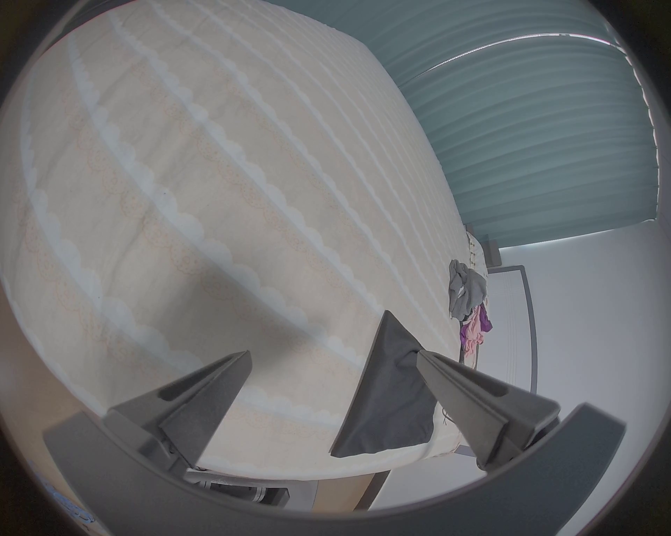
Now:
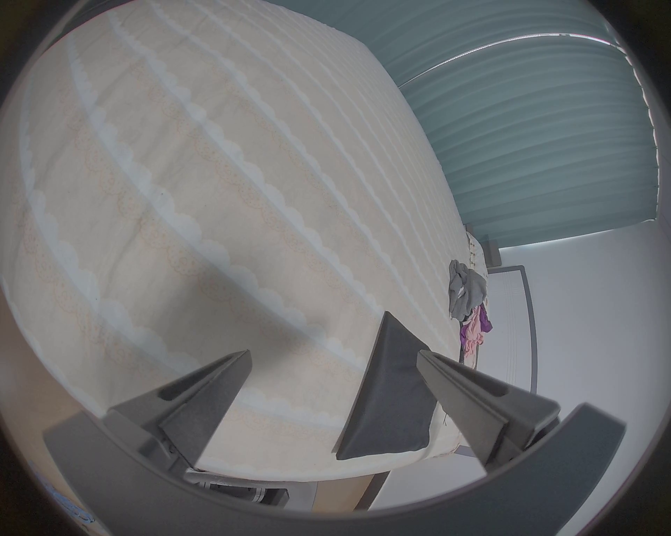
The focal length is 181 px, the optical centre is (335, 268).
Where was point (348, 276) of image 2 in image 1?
[349, 275]
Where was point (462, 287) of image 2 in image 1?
[462, 287]
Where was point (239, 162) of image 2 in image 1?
[241, 162]
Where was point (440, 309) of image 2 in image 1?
[440, 308]
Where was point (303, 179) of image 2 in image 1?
[304, 179]
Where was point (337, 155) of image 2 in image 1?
[338, 155]
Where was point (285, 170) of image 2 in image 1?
[286, 170]
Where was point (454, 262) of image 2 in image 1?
[454, 261]
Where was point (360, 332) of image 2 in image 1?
[361, 330]
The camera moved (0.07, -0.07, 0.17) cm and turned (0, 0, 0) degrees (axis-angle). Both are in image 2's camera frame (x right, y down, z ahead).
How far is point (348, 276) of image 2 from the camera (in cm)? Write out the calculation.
In image 1: (349, 275)
Lens distortion: small
Without the rotation = (349, 275) rotated by (0, 0, 0) degrees = (349, 275)
Parallax in x = 349 - 348 = 1 px, too small to triangulate
Depth ≈ 21.4 cm
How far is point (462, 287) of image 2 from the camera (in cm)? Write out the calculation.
In image 1: (462, 287)
Lens distortion: too large to triangulate
Depth ≈ 55.8 cm
